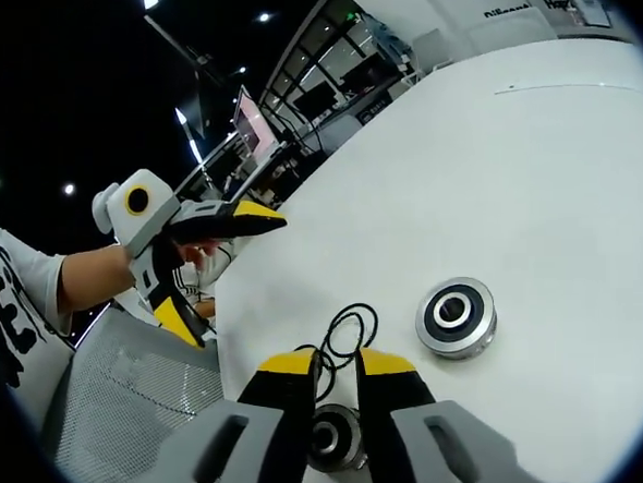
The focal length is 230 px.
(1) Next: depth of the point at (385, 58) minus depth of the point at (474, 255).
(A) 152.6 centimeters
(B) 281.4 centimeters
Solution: (A) 152.6 centimeters
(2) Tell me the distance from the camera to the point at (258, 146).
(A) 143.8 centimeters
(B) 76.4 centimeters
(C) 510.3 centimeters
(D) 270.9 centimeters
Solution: (B) 76.4 centimeters
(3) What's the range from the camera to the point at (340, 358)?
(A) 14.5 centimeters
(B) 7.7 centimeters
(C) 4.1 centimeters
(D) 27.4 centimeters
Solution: (A) 14.5 centimeters
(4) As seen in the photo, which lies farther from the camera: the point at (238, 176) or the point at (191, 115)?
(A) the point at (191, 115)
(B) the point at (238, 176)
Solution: (B) the point at (238, 176)
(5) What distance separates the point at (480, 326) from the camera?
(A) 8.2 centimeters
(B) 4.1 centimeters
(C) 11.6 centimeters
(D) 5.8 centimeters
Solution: (A) 8.2 centimeters
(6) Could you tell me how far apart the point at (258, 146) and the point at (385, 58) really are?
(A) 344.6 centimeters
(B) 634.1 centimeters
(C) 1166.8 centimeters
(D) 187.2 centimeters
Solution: (D) 187.2 centimeters
